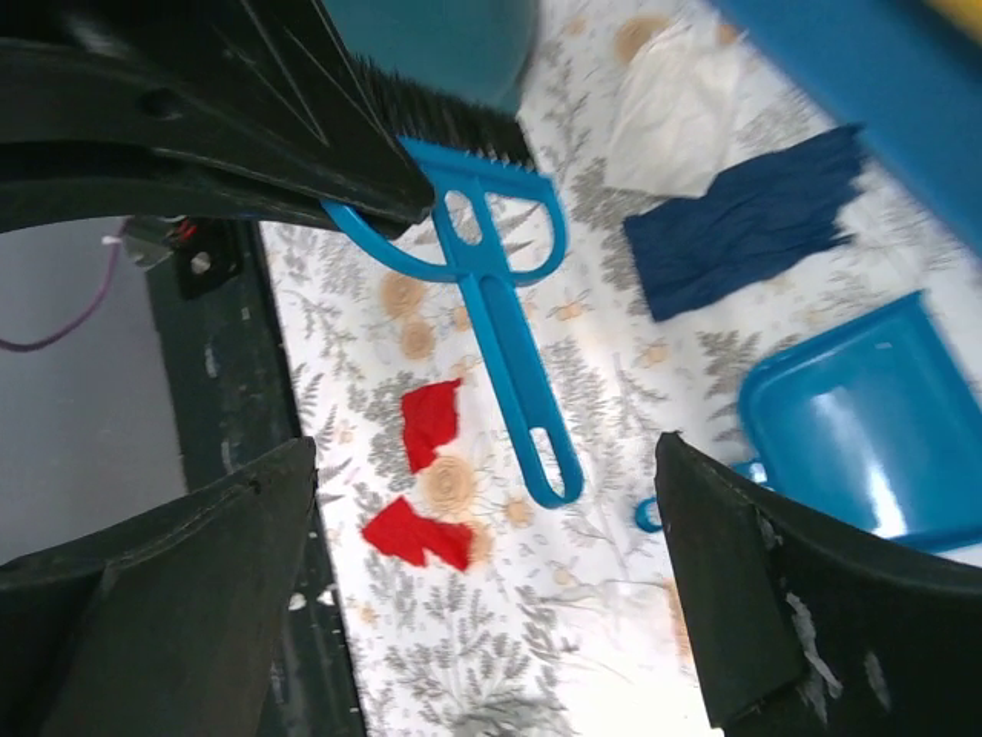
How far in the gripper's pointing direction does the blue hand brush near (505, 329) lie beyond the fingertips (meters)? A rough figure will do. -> 0.05 m
